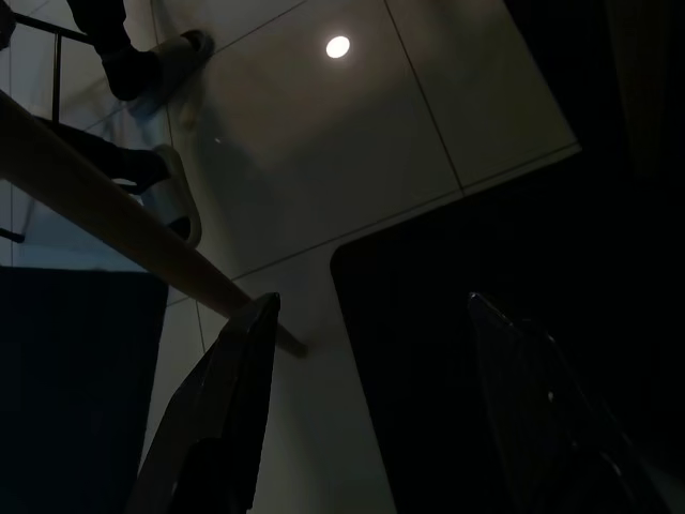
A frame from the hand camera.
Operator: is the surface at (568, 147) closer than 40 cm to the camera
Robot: no
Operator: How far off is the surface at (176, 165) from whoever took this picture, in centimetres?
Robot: 91.5 cm
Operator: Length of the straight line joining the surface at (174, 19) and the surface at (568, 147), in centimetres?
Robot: 94.9 cm
